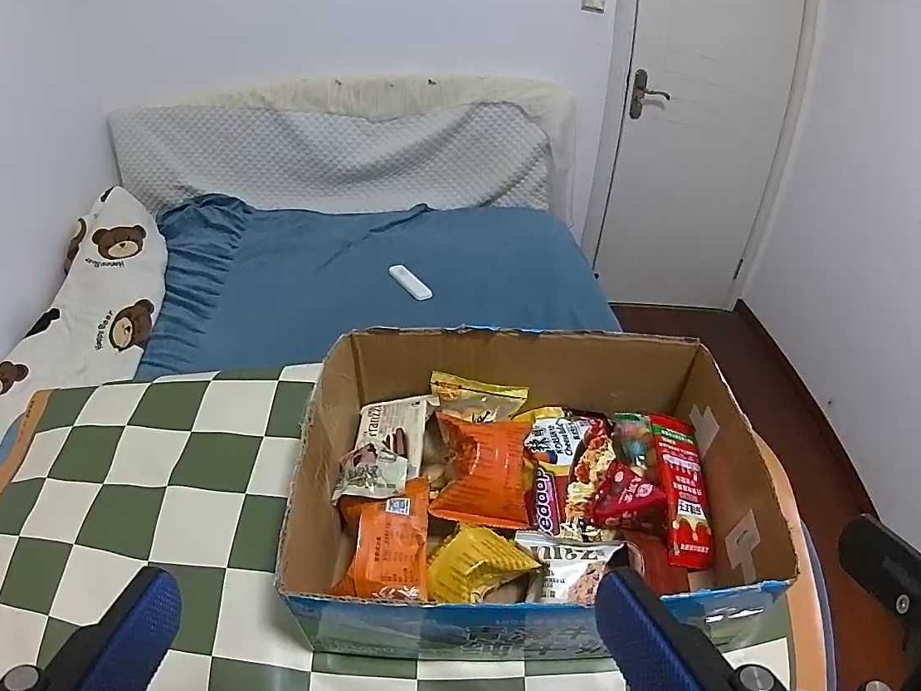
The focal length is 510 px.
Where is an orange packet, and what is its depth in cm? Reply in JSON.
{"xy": [482, 468], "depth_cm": 36.6}
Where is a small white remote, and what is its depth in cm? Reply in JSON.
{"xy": [411, 282], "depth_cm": 126.6}
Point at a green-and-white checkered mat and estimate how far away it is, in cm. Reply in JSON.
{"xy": [182, 455], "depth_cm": 46.1}
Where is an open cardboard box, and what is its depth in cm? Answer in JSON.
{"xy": [747, 438], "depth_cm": 32.0}
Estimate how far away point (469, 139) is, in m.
1.395
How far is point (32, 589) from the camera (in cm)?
35.8
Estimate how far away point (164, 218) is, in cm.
146.6
